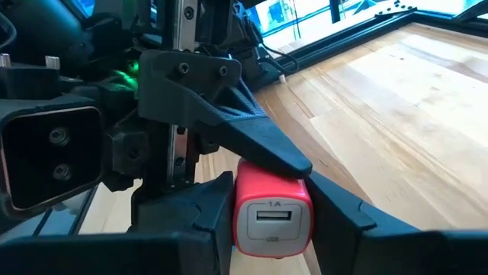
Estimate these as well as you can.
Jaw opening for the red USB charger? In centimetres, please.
2.6 centimetres
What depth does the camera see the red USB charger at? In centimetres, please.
8.1 centimetres
